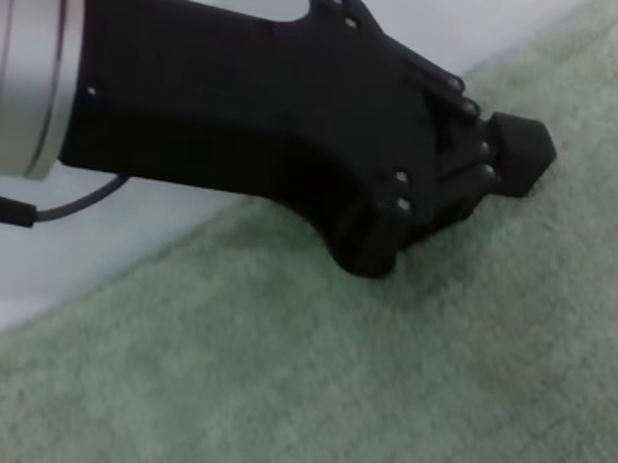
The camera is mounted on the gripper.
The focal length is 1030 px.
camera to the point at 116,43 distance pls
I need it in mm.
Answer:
About 236mm
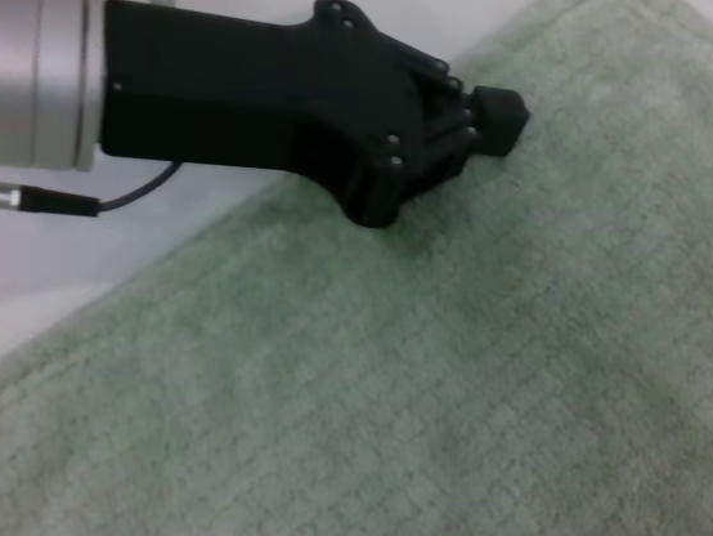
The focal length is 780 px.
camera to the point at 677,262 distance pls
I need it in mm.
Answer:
About 249mm
